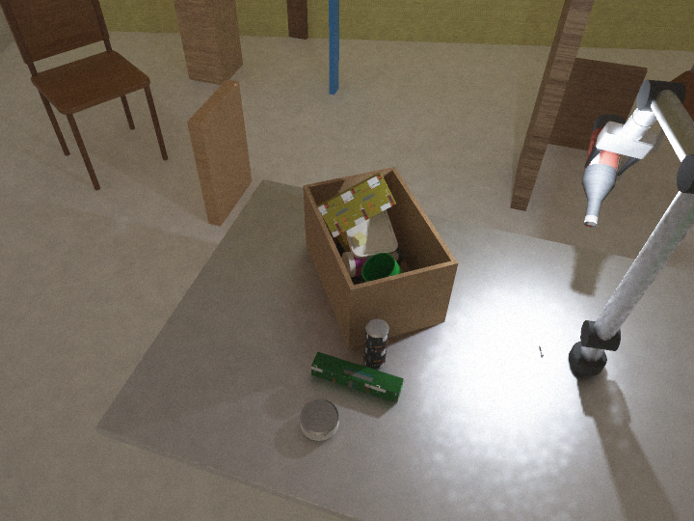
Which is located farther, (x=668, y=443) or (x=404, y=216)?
(x=404, y=216)

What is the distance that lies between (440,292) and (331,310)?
29.6 cm

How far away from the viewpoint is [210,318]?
1445 mm

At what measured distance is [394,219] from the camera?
1.602 m

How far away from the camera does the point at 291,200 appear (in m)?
1.773

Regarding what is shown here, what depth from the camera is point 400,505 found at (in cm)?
113.6

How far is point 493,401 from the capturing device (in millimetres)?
1299

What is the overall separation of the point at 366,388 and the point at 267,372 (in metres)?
0.240

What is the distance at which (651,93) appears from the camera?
44.07 inches

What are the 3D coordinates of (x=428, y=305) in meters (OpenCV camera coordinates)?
(0.197, 0.109, 1.374)

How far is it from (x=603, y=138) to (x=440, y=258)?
45.5 centimetres

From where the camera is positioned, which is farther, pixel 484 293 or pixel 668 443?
pixel 484 293

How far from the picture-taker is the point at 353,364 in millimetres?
1313

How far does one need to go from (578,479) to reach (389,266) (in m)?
0.618

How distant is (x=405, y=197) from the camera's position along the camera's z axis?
148.3cm

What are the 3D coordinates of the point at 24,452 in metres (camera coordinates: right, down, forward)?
(-1.066, 0.636, 1.847)

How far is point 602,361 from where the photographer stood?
4.392ft

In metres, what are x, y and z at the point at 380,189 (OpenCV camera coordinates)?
(0.084, -0.179, 1.426)

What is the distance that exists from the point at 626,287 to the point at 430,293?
413mm

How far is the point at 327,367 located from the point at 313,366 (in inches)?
1.24
